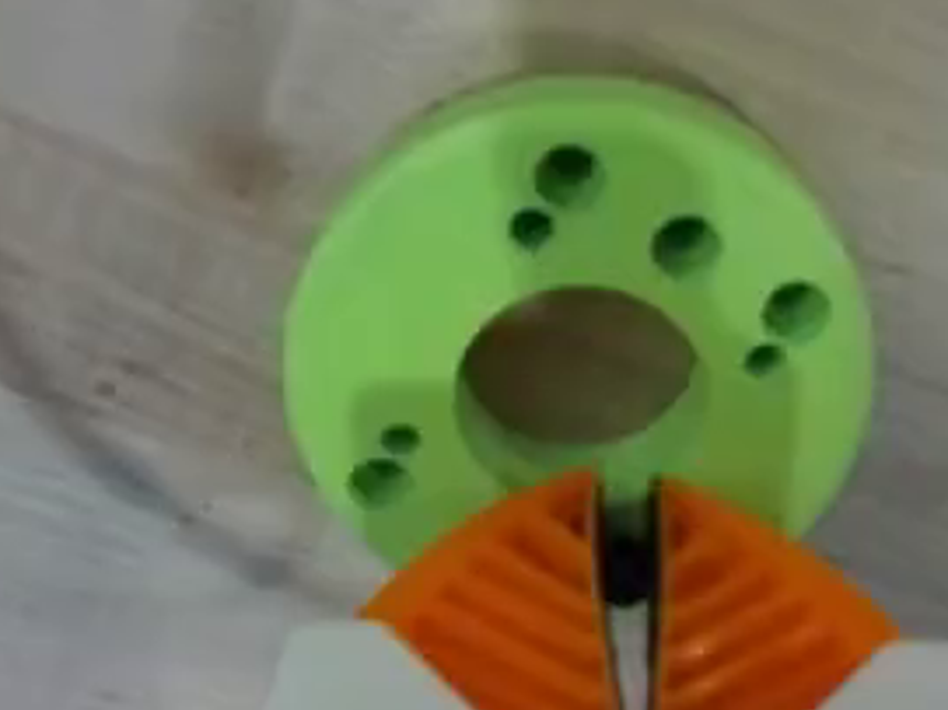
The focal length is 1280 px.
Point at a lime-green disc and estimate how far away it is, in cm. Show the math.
Position in the image: (571, 180)
Edge pixels: (288, 332), (857, 292)
Size in pixels = sqrt((857 - 288)**2 + (332 - 292)**2) = 570 px
Physical size ~ 8.3 cm
Depth = focal length * physical size / size in pixels = 1280 * 8.3 / 570 = 18.6 cm
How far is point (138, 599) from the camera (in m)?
0.233
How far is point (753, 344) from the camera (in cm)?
18.8
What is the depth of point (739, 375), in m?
0.193
